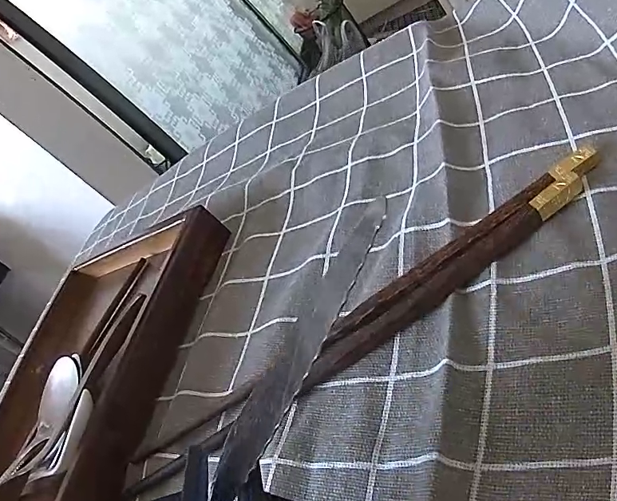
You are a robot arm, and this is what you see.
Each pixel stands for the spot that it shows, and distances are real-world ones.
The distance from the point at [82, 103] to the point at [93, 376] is 78.0 cm.
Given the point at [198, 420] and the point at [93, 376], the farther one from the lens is the point at [93, 376].
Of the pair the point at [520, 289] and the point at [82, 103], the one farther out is the point at [82, 103].
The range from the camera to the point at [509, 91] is 22.4 cm.
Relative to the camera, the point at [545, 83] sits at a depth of 21.2 cm.
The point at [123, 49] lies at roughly 99.6 cm from the camera.
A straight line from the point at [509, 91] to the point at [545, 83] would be 2.0 cm long.
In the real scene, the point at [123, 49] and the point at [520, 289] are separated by 107.8 cm, point to point.
